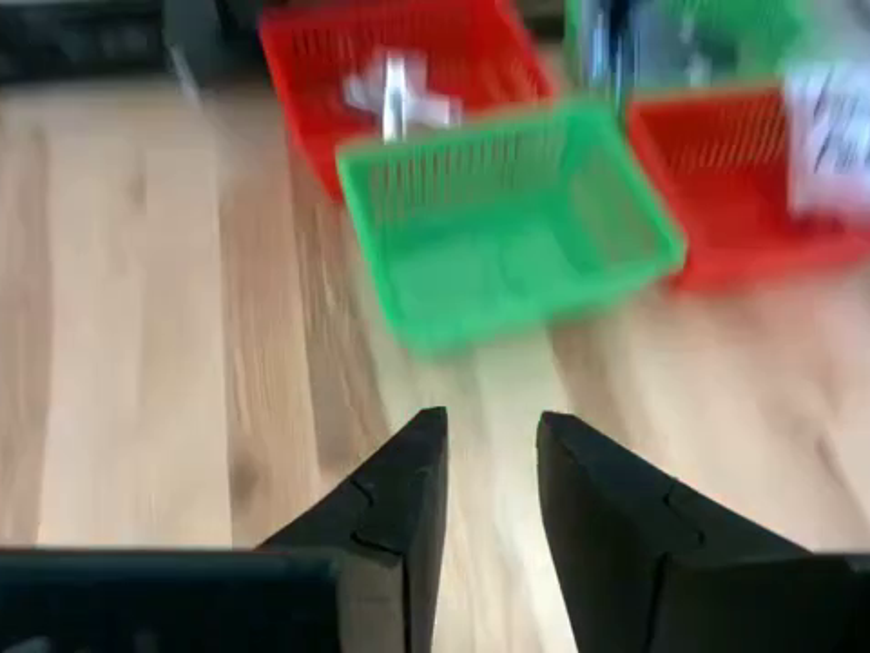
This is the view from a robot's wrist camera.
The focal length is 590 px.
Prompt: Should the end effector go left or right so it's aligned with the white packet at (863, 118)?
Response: right

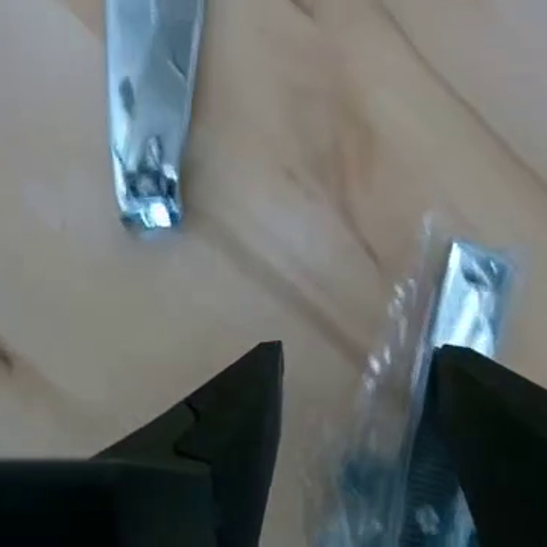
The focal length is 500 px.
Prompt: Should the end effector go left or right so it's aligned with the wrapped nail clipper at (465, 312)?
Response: right

